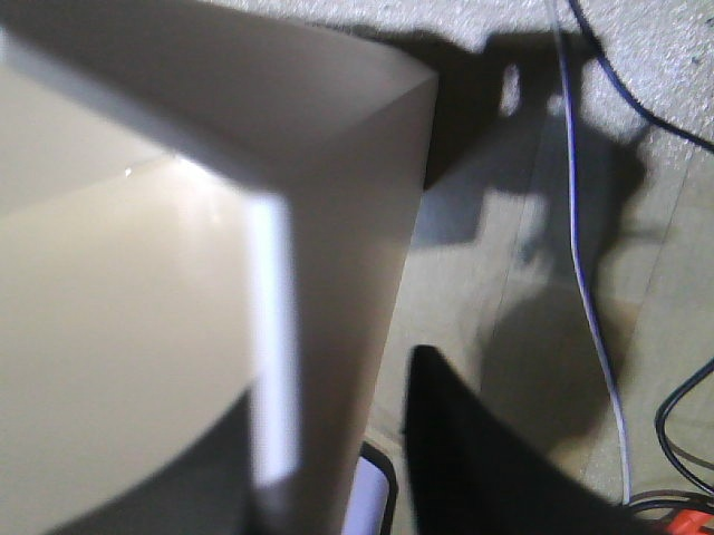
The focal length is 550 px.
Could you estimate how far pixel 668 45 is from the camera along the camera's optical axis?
0.44 metres

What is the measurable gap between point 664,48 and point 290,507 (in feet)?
1.56

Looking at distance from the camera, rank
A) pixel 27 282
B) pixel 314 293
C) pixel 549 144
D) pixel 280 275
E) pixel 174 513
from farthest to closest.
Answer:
pixel 549 144 → pixel 27 282 → pixel 314 293 → pixel 280 275 → pixel 174 513

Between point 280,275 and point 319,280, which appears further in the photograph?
point 319,280

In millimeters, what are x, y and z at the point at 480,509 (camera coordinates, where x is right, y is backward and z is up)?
(16, -74, -34)

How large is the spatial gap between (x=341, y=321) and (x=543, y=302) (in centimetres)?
43.0

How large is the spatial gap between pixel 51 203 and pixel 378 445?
17.40 inches

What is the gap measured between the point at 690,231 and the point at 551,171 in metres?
0.12

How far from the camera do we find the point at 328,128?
6.89 inches

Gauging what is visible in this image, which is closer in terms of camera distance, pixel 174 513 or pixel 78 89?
pixel 174 513

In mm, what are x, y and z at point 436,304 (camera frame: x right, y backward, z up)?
(80, -573, -57)

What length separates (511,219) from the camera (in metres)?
0.52

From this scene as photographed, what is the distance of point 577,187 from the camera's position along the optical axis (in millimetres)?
492

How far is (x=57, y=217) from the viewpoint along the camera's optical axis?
1.293 ft

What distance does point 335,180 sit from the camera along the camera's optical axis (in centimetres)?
16.1

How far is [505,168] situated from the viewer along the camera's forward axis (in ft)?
1.67

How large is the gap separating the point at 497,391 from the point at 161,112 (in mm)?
536

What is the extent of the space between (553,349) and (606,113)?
23.2 cm

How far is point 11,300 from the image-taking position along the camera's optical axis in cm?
29.3

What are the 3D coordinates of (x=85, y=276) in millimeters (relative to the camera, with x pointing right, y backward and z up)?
(-168, -339, -17)

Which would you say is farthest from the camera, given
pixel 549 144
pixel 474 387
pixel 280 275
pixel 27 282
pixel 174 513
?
pixel 474 387

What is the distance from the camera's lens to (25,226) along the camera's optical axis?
369mm

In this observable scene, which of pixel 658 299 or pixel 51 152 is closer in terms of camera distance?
pixel 51 152
